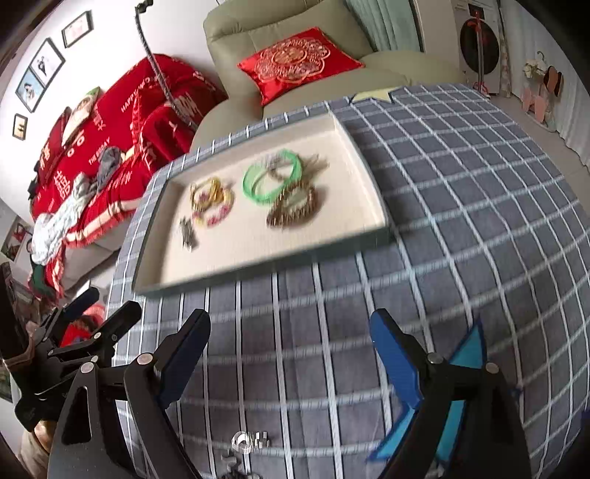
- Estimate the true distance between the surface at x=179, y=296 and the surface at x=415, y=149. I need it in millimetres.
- About 334 mm.
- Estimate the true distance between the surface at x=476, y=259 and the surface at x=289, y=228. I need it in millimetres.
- About 182 mm.
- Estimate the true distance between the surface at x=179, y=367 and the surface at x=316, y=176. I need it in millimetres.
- About 234 mm.
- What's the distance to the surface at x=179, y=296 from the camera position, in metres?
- About 0.241 m.
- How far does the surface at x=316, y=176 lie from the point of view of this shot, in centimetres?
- About 25.1 cm.
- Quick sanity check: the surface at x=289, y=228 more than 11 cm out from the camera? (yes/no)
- Yes.
